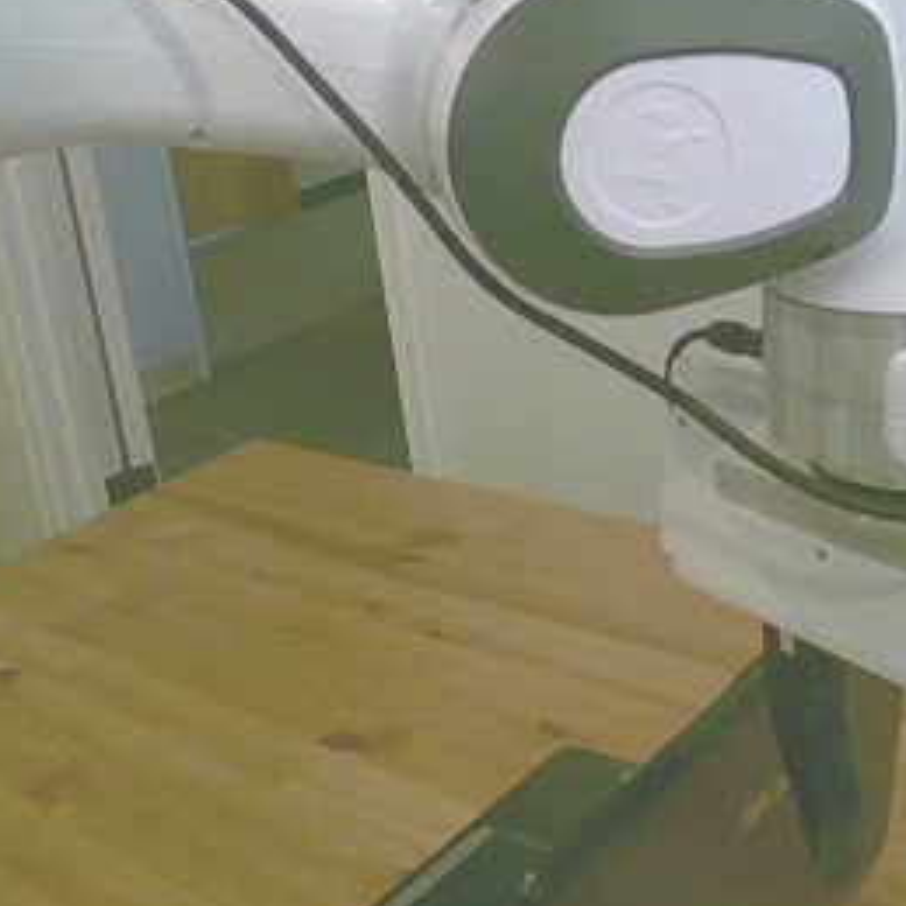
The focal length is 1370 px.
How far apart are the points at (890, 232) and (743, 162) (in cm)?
5.4
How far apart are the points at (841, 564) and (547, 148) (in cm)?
17.9
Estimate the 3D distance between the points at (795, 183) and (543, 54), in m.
0.066
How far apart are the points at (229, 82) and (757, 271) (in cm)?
17.6
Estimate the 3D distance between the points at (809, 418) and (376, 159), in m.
0.160
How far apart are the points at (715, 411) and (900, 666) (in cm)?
9.6
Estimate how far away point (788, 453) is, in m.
0.422
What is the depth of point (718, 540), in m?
0.459
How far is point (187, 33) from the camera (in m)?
0.411
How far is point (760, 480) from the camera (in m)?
0.440
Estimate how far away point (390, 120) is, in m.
0.433
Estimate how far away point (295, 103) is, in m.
0.427
